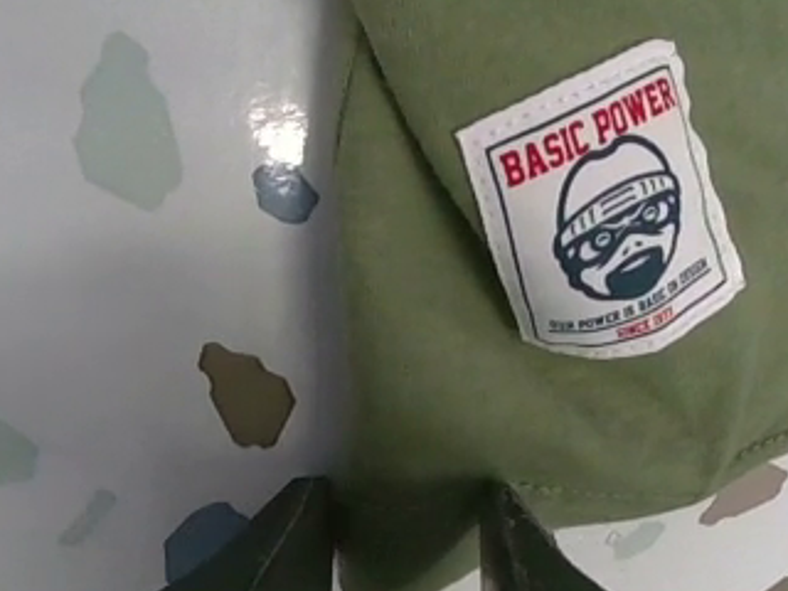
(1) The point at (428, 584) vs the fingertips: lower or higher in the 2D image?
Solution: lower
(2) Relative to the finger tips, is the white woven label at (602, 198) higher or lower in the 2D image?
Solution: higher
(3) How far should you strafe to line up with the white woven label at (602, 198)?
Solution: 0.028 metres to the right
